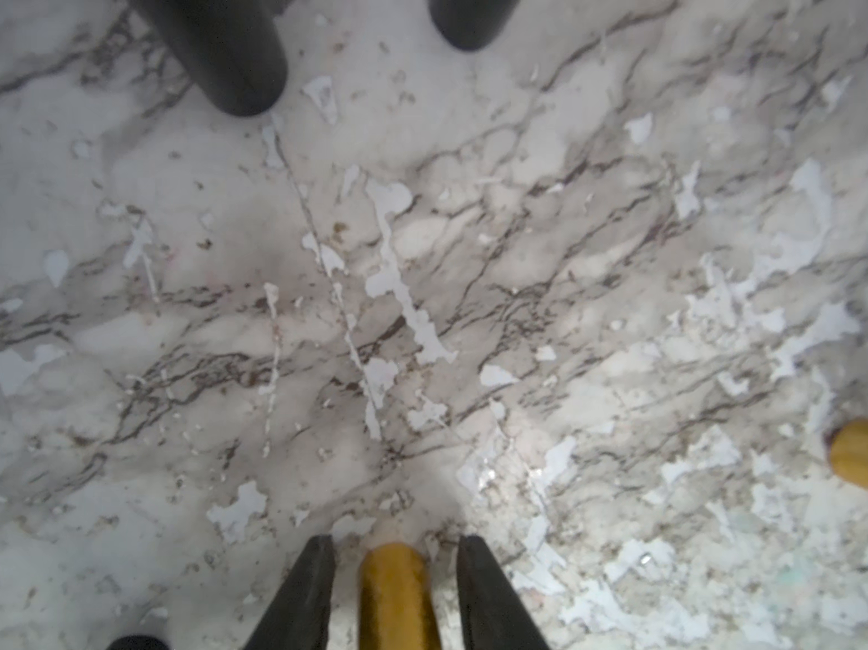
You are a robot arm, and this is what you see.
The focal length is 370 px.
(1) Still short of the black tube at (221, 35) after the jaws advance 3 cm straight ahead?
A: No
B: Yes
Solution: A: No
(2) What move in the plane normal to the approach direction makes the tool tip face the black tube at (221, 35) head-on?
A: right by 2.8 cm, then down by 10.2 cm
B: left by 2.8 cm, then down by 10.2 cm
C: right by 2.8 cm, then up by 10.2 cm
D: left by 2.8 cm, then up by 10.2 cm
Solution: D: left by 2.8 cm, then up by 10.2 cm
